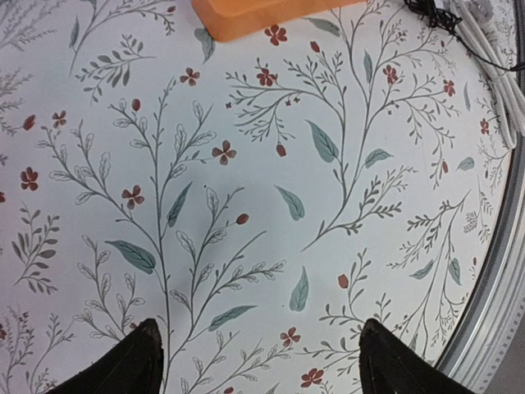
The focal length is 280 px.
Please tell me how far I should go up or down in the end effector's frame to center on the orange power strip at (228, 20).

You'd move 0.118 m up.

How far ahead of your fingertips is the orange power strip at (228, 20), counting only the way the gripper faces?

0.107 m ahead.

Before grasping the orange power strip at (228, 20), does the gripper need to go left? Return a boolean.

True

